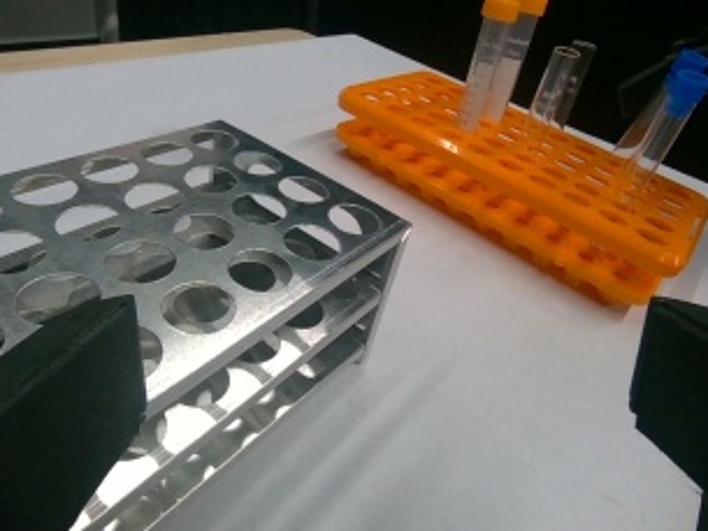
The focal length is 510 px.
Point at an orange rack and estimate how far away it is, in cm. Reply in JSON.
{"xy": [537, 191], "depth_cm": 29.4}
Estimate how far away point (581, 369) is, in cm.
25.6
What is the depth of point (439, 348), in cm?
24.6
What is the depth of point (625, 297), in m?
0.28
